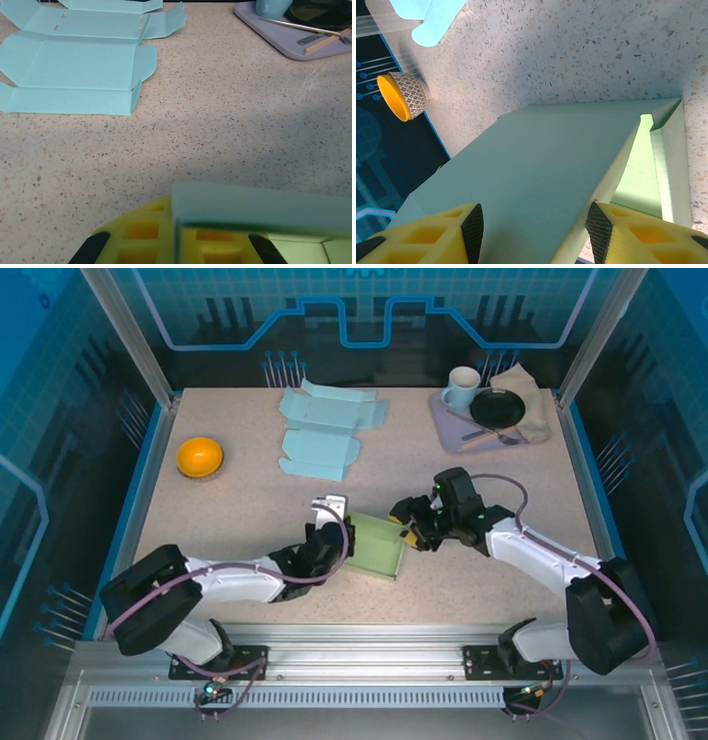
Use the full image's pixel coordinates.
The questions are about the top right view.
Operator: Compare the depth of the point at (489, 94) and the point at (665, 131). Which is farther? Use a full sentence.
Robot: Between the point at (489, 94) and the point at (665, 131), the more distant from the lens is the point at (489, 94).
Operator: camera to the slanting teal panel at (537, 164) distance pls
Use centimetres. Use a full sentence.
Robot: Seen from the camera, the slanting teal panel at (537, 164) lies at a depth of 12.8 cm.
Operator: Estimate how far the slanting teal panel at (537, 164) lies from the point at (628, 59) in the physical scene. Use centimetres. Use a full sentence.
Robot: distance from the point at (628, 59) to the slanting teal panel at (537, 164) is roughly 9.0 cm
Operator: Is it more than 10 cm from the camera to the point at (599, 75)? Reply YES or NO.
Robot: YES.
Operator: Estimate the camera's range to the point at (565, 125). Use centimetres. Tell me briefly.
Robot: The depth at the point at (565, 125) is 15.4 cm.
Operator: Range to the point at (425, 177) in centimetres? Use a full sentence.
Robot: From where the picture was taken, the point at (425, 177) is about 68.6 cm away.
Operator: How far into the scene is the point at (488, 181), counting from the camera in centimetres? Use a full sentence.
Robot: The range from the camera to the point at (488, 181) is 13.3 cm.
